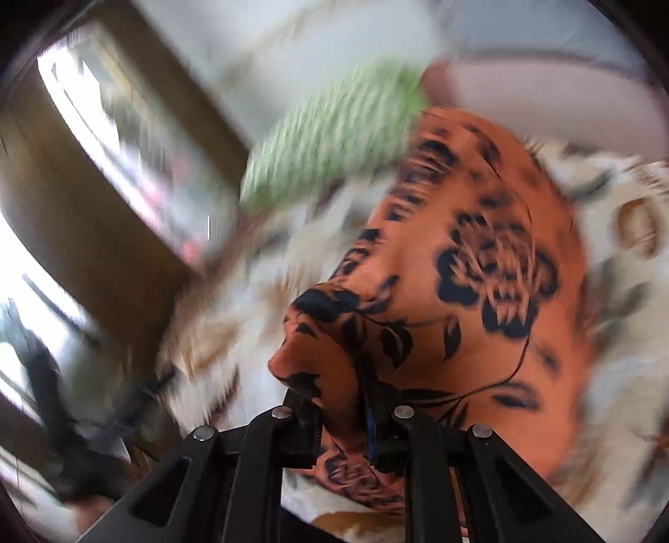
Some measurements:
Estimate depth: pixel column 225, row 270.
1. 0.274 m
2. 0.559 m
2
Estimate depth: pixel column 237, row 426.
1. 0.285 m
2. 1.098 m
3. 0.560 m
1
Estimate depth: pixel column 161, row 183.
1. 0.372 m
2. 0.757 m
2
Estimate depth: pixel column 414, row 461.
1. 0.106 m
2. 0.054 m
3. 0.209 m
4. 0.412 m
2
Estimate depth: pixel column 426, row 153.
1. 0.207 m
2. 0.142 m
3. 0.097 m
2
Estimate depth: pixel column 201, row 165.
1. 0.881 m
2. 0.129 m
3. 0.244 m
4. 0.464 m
1
